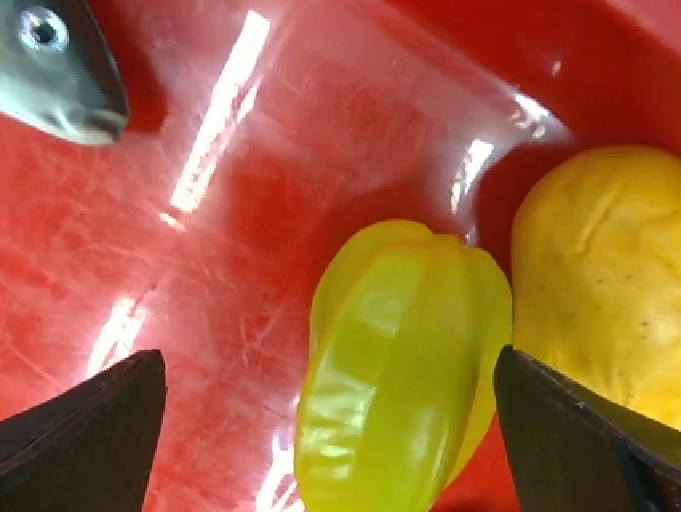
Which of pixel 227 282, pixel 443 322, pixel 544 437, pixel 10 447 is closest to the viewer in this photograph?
pixel 10 447

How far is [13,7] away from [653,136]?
157mm

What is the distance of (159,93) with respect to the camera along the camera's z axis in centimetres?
18.5

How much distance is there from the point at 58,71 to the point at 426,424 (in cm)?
12.1

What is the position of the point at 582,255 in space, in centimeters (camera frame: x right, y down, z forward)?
(5.7, 0.0, 14.8)

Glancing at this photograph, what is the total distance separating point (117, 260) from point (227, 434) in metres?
0.069

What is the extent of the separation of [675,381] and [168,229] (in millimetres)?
145

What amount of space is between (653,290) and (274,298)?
108 millimetres

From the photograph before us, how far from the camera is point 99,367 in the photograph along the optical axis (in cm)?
20.5

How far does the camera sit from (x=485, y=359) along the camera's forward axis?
0.151 m

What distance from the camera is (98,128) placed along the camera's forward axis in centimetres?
15.9

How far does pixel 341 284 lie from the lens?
0.521 feet

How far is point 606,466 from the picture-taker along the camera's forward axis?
0.088m

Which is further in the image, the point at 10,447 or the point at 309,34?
the point at 309,34

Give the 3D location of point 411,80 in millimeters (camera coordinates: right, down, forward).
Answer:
(20, -50, 184)

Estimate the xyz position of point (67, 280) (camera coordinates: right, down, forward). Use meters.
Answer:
(-0.087, 0.008, 0.198)

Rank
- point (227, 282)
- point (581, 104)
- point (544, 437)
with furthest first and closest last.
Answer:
point (227, 282)
point (581, 104)
point (544, 437)

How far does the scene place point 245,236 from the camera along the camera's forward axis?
0.194m

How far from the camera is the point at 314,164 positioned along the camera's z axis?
189 millimetres

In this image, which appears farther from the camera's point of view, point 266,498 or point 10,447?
point 266,498

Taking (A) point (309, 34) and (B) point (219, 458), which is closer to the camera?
(A) point (309, 34)

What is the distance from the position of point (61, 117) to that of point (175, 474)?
12.5 cm

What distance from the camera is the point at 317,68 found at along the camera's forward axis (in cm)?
18.3
